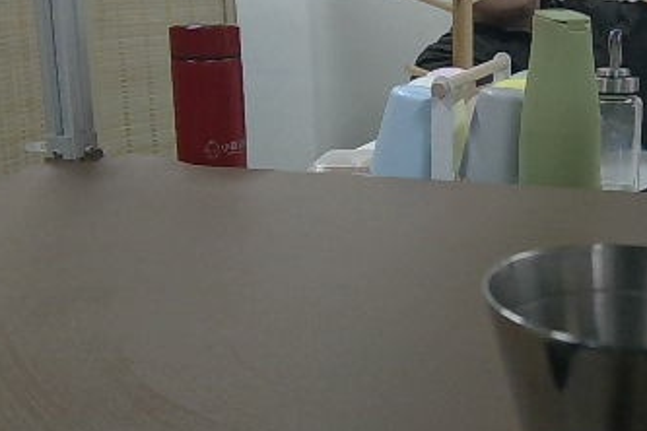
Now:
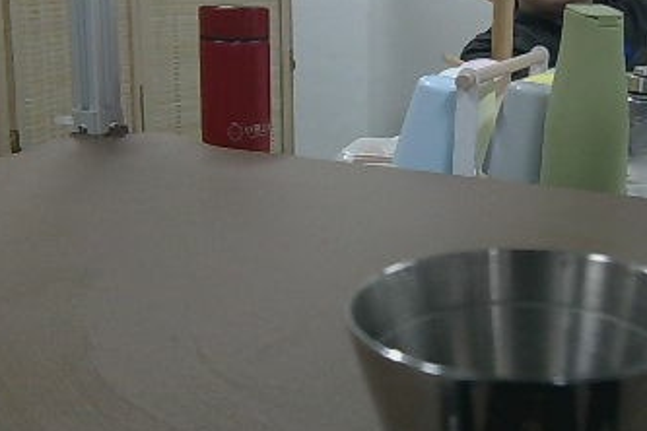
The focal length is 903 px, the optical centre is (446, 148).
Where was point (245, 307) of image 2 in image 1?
[270, 315]
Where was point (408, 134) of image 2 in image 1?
[385, 144]
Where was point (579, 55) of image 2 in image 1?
[551, 59]
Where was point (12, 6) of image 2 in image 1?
out of view
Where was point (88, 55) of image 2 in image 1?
[61, 80]
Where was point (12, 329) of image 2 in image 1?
[45, 349]
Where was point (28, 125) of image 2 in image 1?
out of view
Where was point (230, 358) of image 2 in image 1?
[269, 362]
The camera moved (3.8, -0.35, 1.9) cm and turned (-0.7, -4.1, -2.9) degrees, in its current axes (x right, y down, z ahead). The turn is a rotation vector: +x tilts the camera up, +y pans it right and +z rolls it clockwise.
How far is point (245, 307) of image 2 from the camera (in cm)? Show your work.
Same point in image 1: (270, 315)
Lens distortion: small
Corrected for the turn = (270, 315) rotated by (0.7, 4.1, 2.9) degrees = (329, 294)
Disparity in x = 329 - 245 = 84 px
Pixels from centre = 329 - 446 = -117 px
Depth = (focal length * move right - pixels from centre * move ahead) / disparity = (903 * 3.8 - (-117) * 1.9) / 84 = (3431.4 - (-222.3)) / 84 = 3653.7 / 84 = 43.5 cm
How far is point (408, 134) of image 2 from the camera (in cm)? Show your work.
Same point in image 1: (385, 144)
Lens distortion: small
Corrected for the turn = (385, 144) rotated by (0.7, 4.1, 2.9) degrees = (450, 132)
Disparity in x = 450 - 408 = 42 px
Pixels from centre = 450 - 446 = 4 px
Depth = (focal length * move right - pixels from centre * move ahead) / disparity = (903 * 3.8 - 4 * 1.9) / 42 = (3431.4 - 7.6) / 42 = 3423.8 / 42 = 81.5 cm
